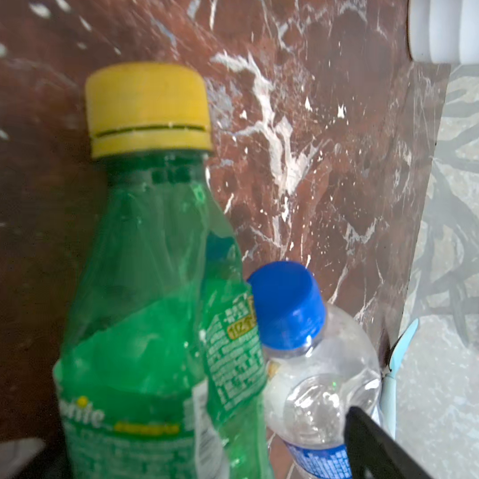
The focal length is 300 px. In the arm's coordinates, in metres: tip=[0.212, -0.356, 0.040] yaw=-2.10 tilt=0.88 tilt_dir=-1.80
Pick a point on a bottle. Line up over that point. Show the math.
Bottle: pixel (160, 371)
Spot straight below the gripper: (153, 382)
Offset right in the image ≈ -0.027 m (as if seen from straight overhead; perspective puts the point's pixel right of the landing spot)
Offset up in the image ≈ 0.035 m
Image right, in the arm's axes = (cos(yaw), sin(yaw)) = (cos(-2.10), sin(-2.10)) = (-0.505, -0.863)
Image up, in the arm's axes = (-sin(yaw), cos(yaw)) = (0.863, -0.505)
Move = offset right · image right + offset up · image up = -0.027 · (-0.505, -0.863) + 0.035 · (0.863, -0.505) = (0.044, 0.006) m
Target = tip + move = (0.212, -0.356) + (0.044, 0.006) = (0.256, -0.350) m
Length of the move = √(0.044² + 0.006²) = 0.044 m
Already lined up (within 0.02 m)? 0.044 ≥ 0.02, so no
